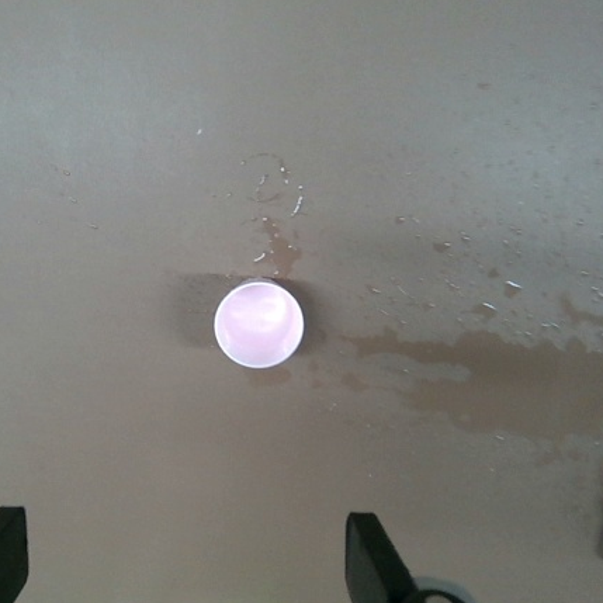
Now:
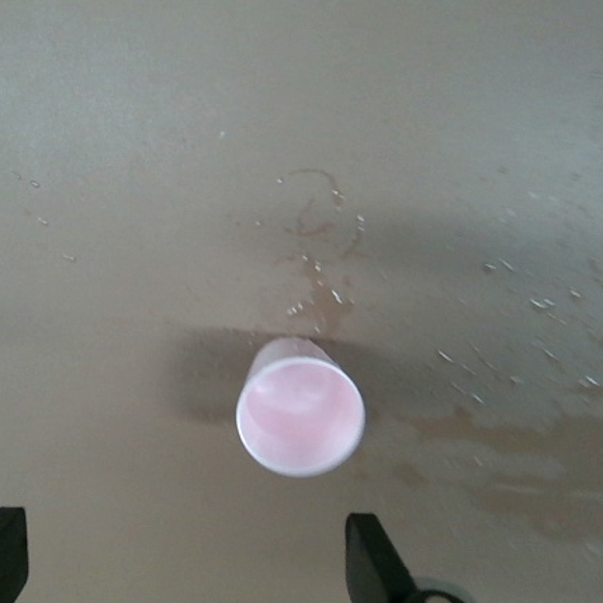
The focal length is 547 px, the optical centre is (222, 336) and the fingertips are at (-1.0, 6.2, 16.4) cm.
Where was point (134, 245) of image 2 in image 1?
[139, 214]
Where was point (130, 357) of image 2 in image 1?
[139, 299]
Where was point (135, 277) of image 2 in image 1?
[141, 238]
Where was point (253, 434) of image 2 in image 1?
[226, 339]
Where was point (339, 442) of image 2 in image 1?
[290, 342]
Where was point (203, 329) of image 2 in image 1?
[192, 275]
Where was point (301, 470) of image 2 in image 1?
[264, 365]
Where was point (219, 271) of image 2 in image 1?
[202, 232]
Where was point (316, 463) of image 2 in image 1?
[275, 360]
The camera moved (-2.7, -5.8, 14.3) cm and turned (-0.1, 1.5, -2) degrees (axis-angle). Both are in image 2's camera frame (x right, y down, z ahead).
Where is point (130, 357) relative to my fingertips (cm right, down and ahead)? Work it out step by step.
In image 1: (139, 299)
Lens distortion: small
Without the rotation = (139, 299) rotated by (0.1, -1.5, 2) degrees = (126, 295)
Parallax in y = 295 − 357 = -62 px
Pixels from centre = 295 − 336 = -41 px
Depth = (focal length × move down − pixels from centre × move ahead) ÷ parallax = (547 × (-5.8) − (-41) × 14.3) ÷ (-62) = (-3172.6 − (-586.3)) ÷ (-62) = -2586.3 ÷ (-62) = 41.7 cm
Right of the camera = (x − centre x) × depth ÷ focal length = (130 − 222) × 41.7 ÷ 547 = -7.0 cm
Down from the camera = (y − centre y) × depth ÷ focal length = (357 − 336) × 41.7 ÷ 547 = 1.6 cm
Offset = (right, down, depth) − fingertips = (-7.0, 1.6, 41.7) − (-1.0, 6.2, 16.4) = (-6.0, -4.6, 25.3) cm
Between the fingers? no
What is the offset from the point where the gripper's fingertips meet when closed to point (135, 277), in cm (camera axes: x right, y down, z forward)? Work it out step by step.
In image 1: (141, 238)
Lens distortion: small
Without the rotation = (141, 238) rotated by (0.1, -1.5, 2) degrees = (130, 234)
Parallax in y = 234 − 277 = -43 px
Pixels from centre = 234 − 336 = -102 px
Depth = (focal length × move down − pixels from centre × move ahead) ÷ parallax = (547 × (-5.8) − (-102) × 14.3) ÷ (-43) = (-3172.6 − (-1458.6)) ÷ (-43) = -1714 ÷ (-43) = 39.9 cm
Right of the camera = (x − centre x) × depth ÷ focal length = (135 − 222) × 39.9 ÷ 547 = -6.3 cm
Down from the camera = (y − centre y) × depth ÷ focal length = (277 − 336) × 39.9 ÷ 547 = -4.3 cm
Offset = (right, down, depth) − fingertips = (-6.3, -4.3, 39.9) − (-1.0, 6.2, 16.4) = (-5.3, -10.5, 23.5) cm
Between the fingers? no
